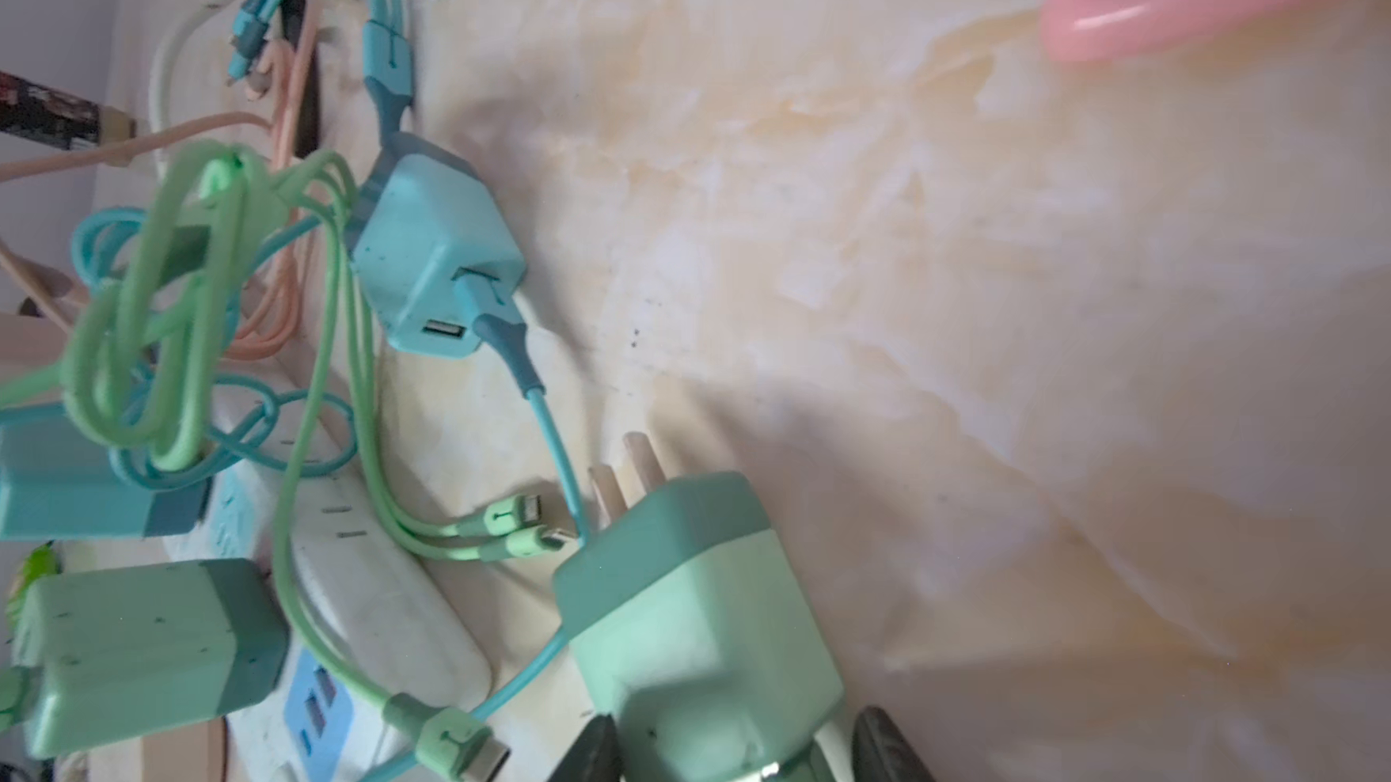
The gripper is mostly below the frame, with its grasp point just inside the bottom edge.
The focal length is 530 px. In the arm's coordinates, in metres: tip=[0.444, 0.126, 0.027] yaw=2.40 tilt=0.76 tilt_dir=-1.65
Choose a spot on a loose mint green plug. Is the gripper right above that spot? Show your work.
Loose mint green plug: pixel (697, 634)
Spot straight below the gripper: (741, 745)
Gap right in the picture ~ 0.001 m
Gap up in the picture ~ 0.021 m
Picture right, in the arm's axes = (cos(yaw), sin(yaw)) = (cos(2.40), sin(2.40)) = (-0.737, 0.675)
Picture up, in the arm's axes = (-sin(yaw), cos(yaw)) = (-0.675, -0.737)
Move = gap right * picture right + gap up * picture up = 0.001 * (-0.737, 0.675) + 0.021 * (-0.675, -0.737) = (-0.015, -0.015) m
New position = tip + move = (0.444, 0.126) + (-0.015, -0.015) = (0.429, 0.111) m
Distance to move = sqrt((-0.015)**2 + (-0.015)**2) = 0.021 m
Lined up (within 0.02 m)? 0.021 >= 0.02, so no
